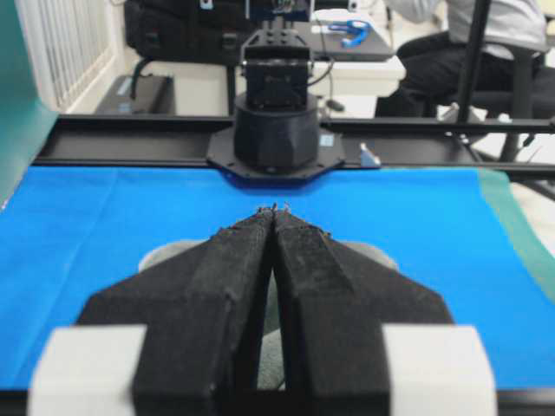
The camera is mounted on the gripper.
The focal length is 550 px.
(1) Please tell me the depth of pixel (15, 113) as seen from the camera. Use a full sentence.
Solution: Looking through the camera, pixel (15, 113) is about 76 centimeters away.
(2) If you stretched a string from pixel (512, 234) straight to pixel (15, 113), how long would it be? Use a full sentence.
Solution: As the crow flies, pixel (512, 234) to pixel (15, 113) is 67 centimeters.
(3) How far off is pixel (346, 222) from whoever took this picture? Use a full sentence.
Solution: The distance between the lens and pixel (346, 222) is 68 centimeters.
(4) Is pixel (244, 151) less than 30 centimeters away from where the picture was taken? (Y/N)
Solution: N.
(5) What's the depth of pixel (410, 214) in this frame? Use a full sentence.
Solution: The depth at pixel (410, 214) is 70 centimeters.
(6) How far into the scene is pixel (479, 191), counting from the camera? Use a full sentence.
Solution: The distance between the lens and pixel (479, 191) is 75 centimeters.
